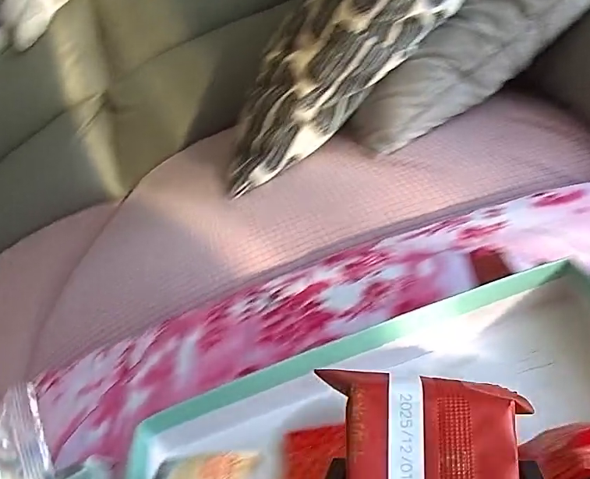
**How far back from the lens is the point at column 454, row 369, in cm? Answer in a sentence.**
Measured from the camera, the point at column 454, row 369 is 25.2 centimeters away.

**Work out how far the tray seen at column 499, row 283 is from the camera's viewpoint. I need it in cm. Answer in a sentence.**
In this image, the depth of the tray seen at column 499, row 283 is roughly 25.8 centimeters.

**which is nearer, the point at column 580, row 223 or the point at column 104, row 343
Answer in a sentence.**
Of the point at column 580, row 223 and the point at column 104, row 343, the one in front from the camera's view is the point at column 580, row 223.

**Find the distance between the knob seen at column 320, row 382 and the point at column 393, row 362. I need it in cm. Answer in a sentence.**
I can't tell, because I don't see any knob.

